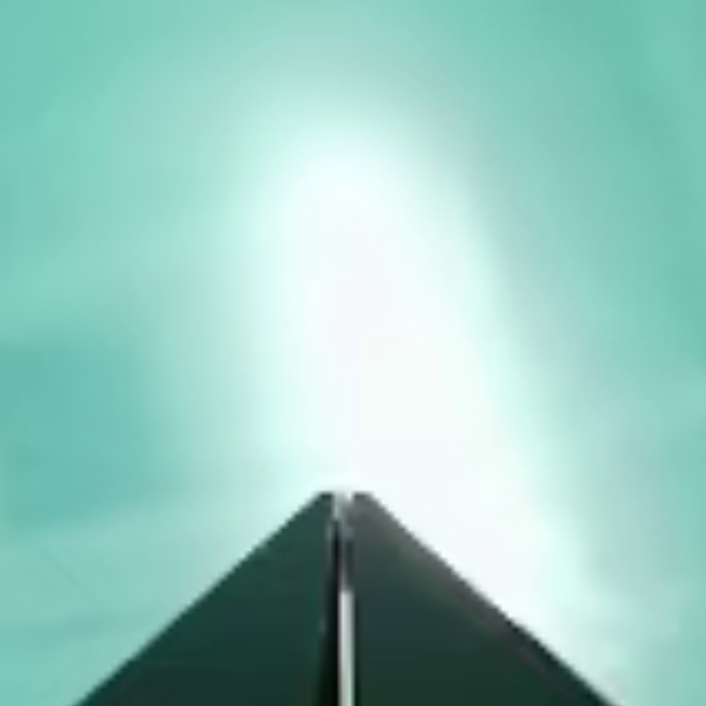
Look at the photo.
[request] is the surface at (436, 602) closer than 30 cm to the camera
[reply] yes
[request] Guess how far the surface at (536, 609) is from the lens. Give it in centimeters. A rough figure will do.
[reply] 33 cm
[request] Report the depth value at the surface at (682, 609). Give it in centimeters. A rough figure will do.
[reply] 32 cm
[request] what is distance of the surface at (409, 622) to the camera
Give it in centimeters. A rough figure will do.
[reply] 14 cm
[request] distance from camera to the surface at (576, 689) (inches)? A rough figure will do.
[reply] 5 in
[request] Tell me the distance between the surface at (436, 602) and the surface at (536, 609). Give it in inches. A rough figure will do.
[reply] 8 in
